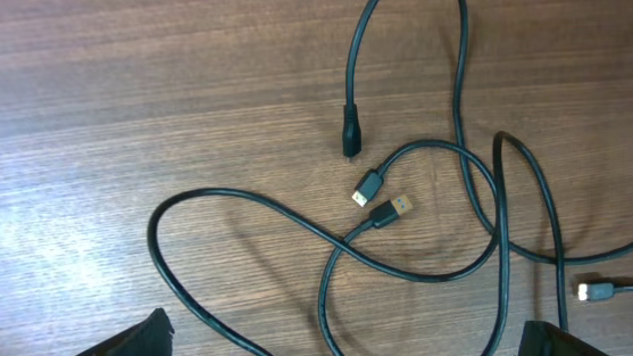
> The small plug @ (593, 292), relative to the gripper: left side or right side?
Right
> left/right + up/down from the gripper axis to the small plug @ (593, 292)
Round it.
0.18 m right; 0.11 m down
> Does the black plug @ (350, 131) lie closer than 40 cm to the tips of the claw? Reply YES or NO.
YES
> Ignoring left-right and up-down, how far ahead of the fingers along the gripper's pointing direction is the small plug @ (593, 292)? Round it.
0.15 m
